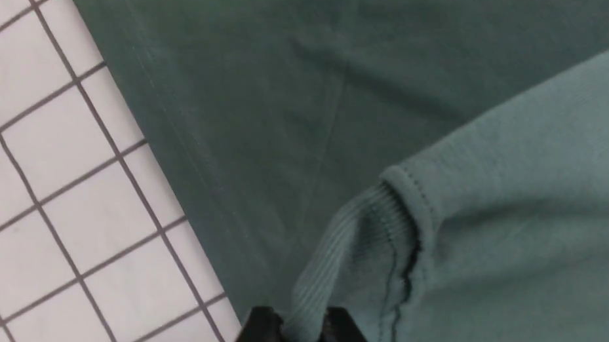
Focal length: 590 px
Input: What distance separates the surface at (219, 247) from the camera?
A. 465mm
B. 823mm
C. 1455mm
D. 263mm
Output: D
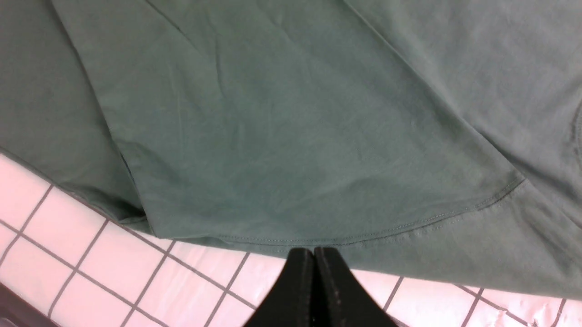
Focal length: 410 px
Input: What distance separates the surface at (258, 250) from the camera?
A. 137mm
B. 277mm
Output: B
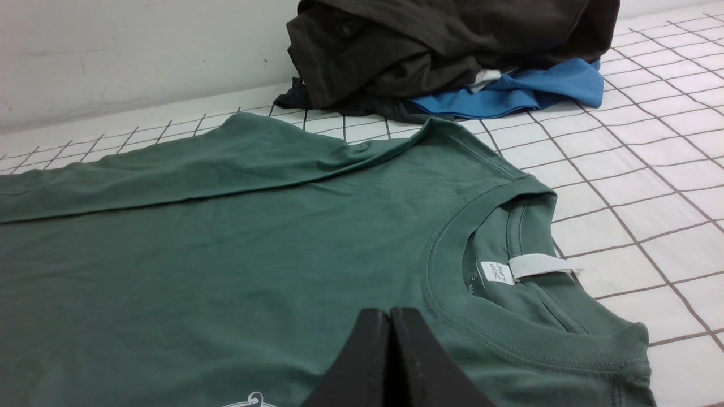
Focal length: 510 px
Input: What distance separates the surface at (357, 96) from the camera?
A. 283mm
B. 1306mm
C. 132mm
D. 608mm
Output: D
